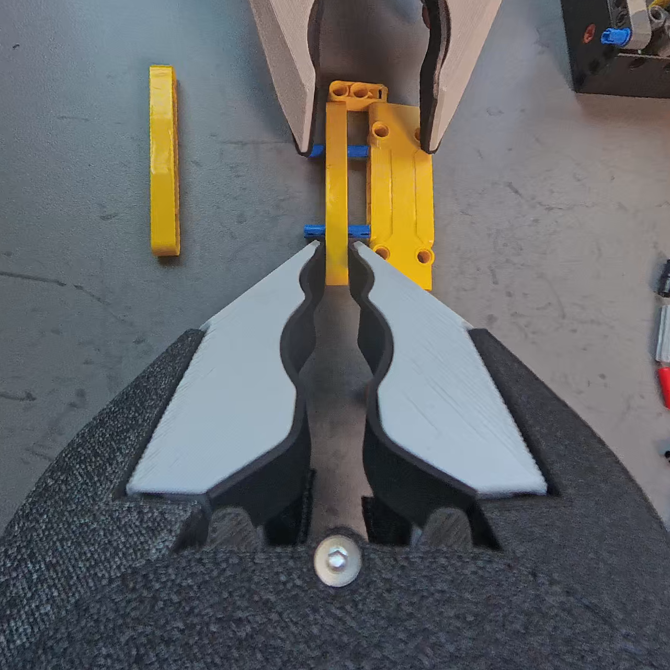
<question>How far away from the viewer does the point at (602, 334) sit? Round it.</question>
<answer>17cm</answer>
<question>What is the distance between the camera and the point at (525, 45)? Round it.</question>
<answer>17cm</answer>
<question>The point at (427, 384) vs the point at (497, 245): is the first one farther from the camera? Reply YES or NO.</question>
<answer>NO</answer>
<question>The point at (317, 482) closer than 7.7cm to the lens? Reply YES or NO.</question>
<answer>NO</answer>
